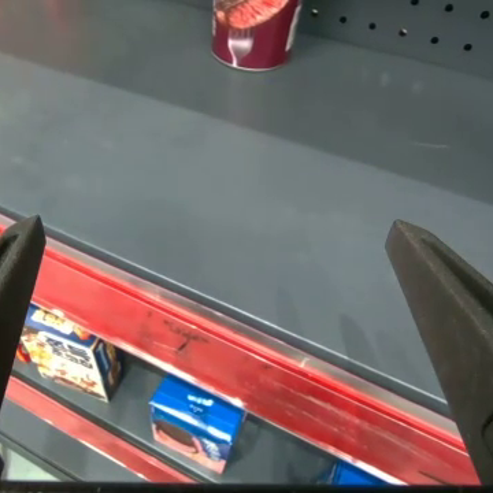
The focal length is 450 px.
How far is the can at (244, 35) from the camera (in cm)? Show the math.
Physical size ≈ 6.8 cm
Opposite edges: (212, 35), (293, 35)
Size in pixels = 293 - 212 = 81 px
Depth = focal length × physical size / size in pixels = 450 × 6.8 / 81 = 37.8 cm
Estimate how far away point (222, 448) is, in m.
0.457
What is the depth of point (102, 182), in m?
0.298
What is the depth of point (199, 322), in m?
0.243
